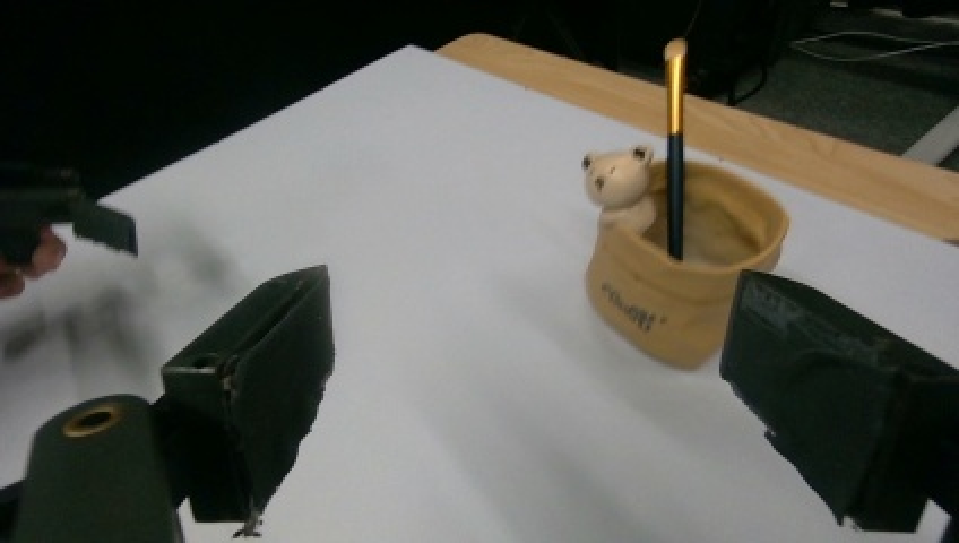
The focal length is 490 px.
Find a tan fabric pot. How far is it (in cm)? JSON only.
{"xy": [661, 297], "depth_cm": 21.6}
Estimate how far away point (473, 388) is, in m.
0.26
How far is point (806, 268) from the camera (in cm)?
27.8
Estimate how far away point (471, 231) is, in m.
0.35
